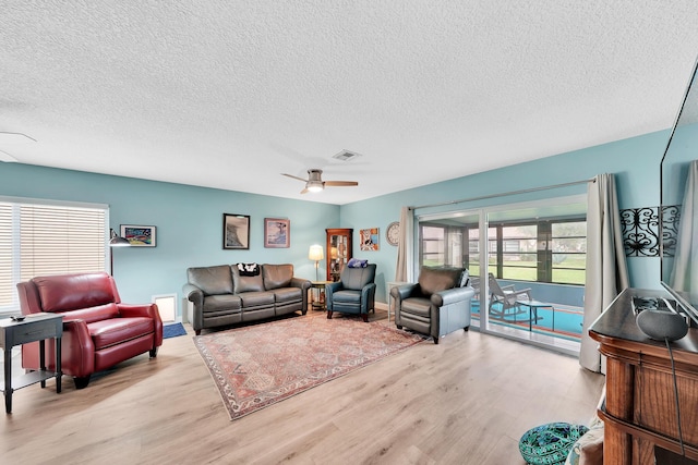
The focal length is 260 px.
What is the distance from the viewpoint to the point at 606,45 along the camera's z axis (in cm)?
150

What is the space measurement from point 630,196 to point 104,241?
6913 mm

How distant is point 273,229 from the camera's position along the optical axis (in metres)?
5.77

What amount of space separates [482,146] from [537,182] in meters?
1.08

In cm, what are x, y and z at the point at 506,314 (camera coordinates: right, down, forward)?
(251, 130, 418)

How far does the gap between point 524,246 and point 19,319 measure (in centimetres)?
587

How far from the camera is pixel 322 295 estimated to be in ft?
18.5

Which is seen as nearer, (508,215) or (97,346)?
(97,346)

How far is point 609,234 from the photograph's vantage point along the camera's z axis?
2781mm

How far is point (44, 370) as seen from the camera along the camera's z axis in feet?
8.09

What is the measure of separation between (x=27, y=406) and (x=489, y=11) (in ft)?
14.0

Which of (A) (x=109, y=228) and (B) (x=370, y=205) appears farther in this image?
(B) (x=370, y=205)

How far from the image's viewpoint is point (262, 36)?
1.43m

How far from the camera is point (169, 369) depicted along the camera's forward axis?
282cm

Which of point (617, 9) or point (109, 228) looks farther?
point (109, 228)

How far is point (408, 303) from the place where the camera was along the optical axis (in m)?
3.94

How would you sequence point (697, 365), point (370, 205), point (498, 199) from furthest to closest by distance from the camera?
point (370, 205) > point (498, 199) > point (697, 365)

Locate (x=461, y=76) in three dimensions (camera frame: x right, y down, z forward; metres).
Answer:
(0.76, -1.06, 1.78)

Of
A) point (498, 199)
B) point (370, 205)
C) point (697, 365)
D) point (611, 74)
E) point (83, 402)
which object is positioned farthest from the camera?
point (370, 205)

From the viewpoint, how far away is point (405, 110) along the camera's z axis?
87.3 inches

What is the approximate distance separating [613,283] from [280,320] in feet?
14.9

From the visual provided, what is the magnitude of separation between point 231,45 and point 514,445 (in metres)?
3.06

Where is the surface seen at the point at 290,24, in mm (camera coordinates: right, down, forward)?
(-302, -1079, 1360)
